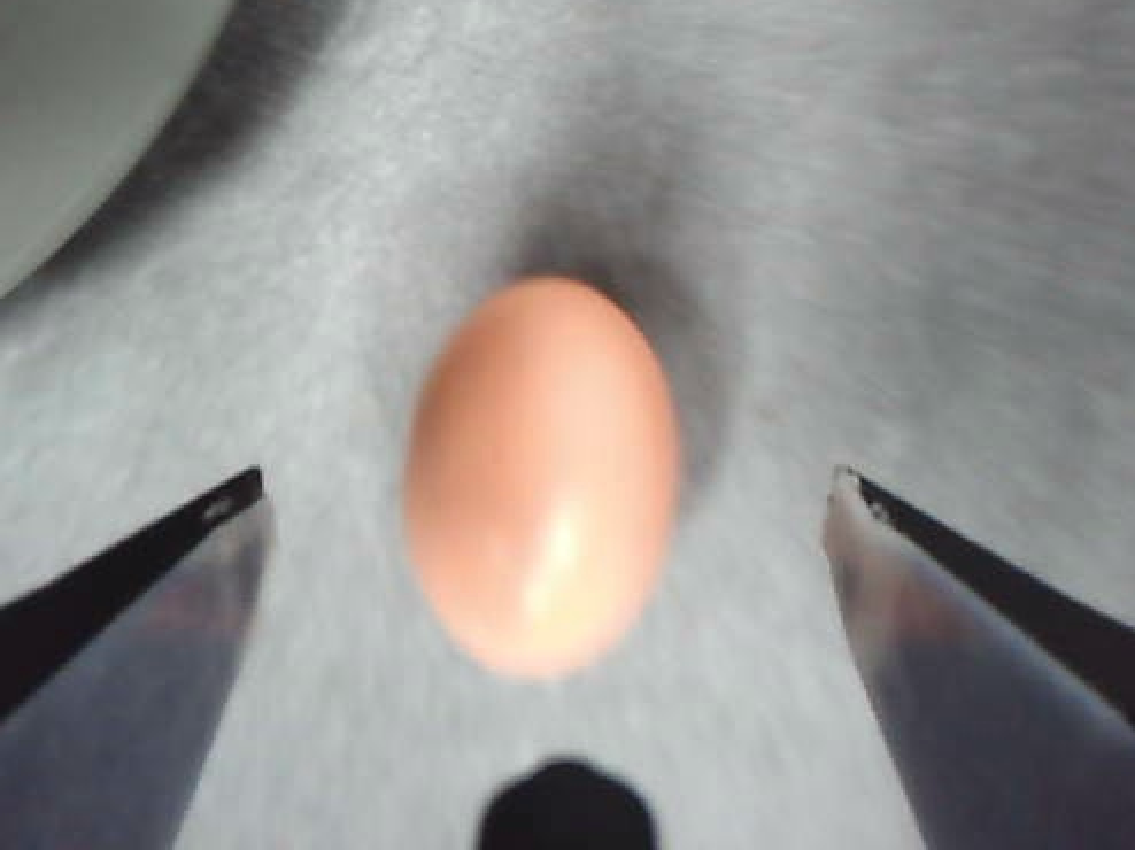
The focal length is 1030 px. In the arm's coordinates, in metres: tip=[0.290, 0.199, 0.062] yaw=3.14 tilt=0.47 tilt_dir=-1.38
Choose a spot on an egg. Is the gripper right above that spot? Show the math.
Egg: pixel (543, 474)
Going straight down, the gripper lands at: (561, 482)
Error right in the picture ≈ -0.002 m
Error up in the picture ≈ 0.001 m
Picture right, in the arm's axes = (cos(yaw), sin(yaw)) = (cos(3.14), sin(3.14)) = (-1.000, 0.002)
Picture up, in the arm's axes = (-sin(yaw), cos(yaw)) = (-0.002, -1.000)
Move = error right × picture right + error up × picture up = -0.002 × (-1.000, 0.002) + 0.001 × (-0.002, -1.000) = (0.002, -0.001) m
New position = tip + move = (0.290, 0.199) + (0.002, -0.001) = (0.292, 0.198) m
Distance to move = √(0.002² + (-0.001)²) = 0.002 m
Lined up (within 0.02 m)? 0.002 < 0.02, so yes
